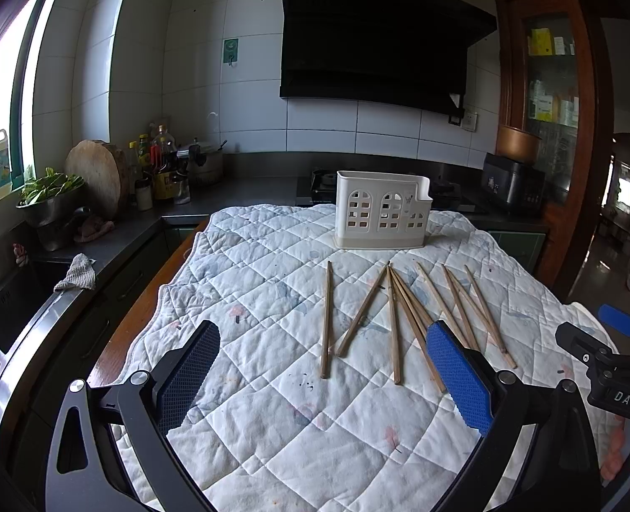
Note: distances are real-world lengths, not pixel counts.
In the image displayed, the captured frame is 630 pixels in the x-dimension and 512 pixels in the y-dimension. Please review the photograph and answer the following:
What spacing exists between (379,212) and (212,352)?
17.09 inches

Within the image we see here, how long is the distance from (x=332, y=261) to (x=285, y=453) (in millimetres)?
340

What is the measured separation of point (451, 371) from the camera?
83 mm

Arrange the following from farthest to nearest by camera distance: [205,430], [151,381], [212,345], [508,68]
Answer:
[508,68] > [205,430] > [212,345] > [151,381]

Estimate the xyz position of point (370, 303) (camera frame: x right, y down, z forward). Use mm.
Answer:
(82, 70, 370)

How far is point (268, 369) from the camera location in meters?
0.265

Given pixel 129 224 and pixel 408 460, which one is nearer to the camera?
pixel 408 460

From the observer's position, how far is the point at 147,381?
0.063m

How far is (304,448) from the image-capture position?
183 millimetres

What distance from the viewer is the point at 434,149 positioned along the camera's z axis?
1185 mm

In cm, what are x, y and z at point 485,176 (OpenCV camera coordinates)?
(80.6, -37.1, 98.6)

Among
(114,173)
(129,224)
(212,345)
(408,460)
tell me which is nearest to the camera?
(212,345)

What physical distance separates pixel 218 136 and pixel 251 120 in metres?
0.188

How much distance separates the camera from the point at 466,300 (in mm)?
370

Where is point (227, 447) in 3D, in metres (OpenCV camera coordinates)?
(-0.081, 0.174, 0.177)

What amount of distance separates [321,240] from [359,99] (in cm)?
83.7

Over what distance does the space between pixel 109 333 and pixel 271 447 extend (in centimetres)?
51.7

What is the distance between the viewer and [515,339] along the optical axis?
11.07 inches

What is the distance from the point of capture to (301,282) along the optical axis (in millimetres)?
413

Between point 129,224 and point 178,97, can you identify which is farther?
point 178,97

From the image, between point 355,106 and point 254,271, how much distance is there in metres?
1.025

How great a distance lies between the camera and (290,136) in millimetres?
1145

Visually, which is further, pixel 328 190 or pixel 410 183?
pixel 328 190
